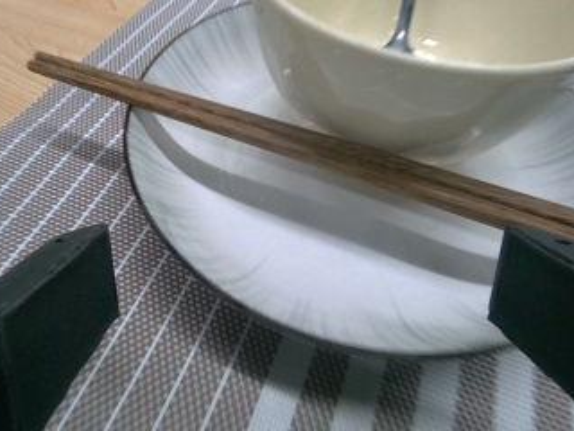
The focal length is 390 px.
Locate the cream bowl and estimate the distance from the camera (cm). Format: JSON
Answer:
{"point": [442, 81], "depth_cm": 10}
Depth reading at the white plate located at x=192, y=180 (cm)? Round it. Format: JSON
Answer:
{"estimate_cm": 15}
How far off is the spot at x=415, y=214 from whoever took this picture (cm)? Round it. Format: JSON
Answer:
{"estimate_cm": 15}
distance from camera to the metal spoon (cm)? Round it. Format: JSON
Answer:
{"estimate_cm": 16}
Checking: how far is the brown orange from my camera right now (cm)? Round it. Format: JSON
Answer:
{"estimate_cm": null}
